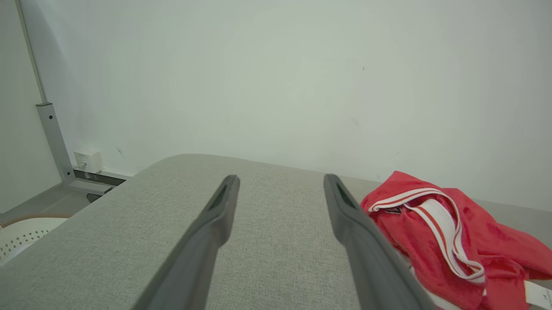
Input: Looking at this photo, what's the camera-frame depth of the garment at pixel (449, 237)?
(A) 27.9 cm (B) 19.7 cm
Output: (B)
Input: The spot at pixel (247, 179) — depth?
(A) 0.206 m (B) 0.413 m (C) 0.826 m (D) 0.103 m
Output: (B)
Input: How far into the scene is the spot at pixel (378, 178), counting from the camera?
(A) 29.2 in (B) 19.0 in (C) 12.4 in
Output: (A)
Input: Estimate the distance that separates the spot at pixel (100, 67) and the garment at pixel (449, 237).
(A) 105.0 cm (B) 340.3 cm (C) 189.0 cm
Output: (A)
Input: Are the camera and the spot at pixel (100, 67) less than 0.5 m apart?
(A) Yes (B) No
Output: (B)
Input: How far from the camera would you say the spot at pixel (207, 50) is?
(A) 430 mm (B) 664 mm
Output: (B)
